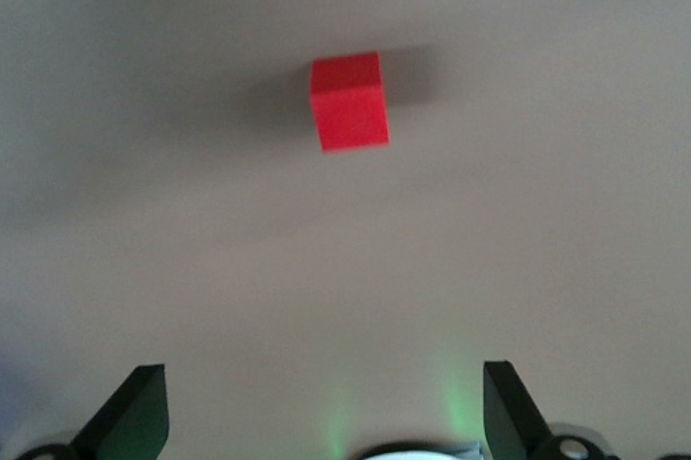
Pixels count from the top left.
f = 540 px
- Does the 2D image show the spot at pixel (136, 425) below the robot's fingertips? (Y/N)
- Y
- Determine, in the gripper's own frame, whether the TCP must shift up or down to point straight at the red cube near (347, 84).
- up
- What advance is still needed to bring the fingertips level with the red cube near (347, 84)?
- roughly 11.3cm
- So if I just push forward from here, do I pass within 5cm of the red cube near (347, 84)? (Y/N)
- N
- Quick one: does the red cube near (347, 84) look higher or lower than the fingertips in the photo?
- higher
